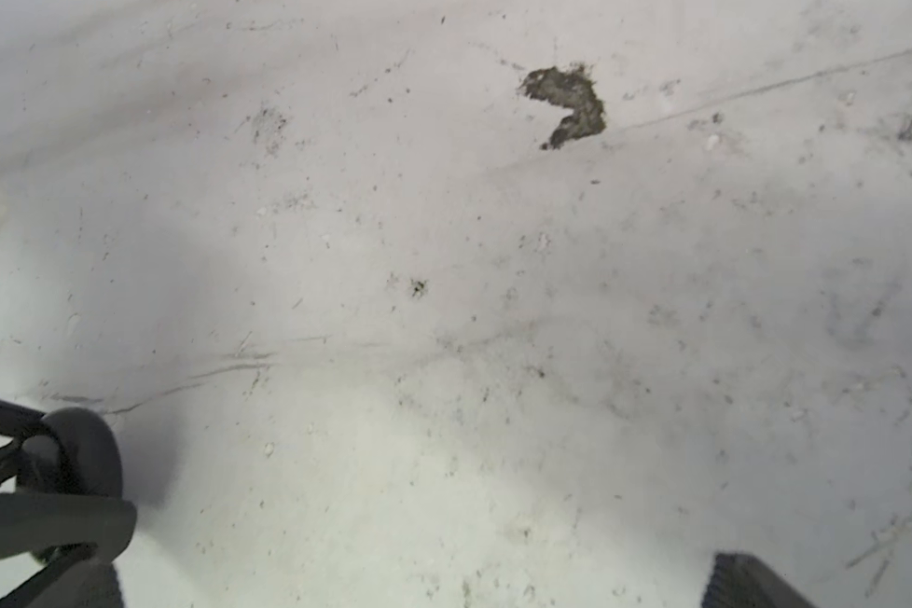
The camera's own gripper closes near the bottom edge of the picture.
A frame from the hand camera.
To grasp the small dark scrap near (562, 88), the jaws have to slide right.
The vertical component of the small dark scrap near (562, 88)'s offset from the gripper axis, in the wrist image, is 37 mm up.
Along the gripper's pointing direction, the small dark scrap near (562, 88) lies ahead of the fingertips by 140 mm.
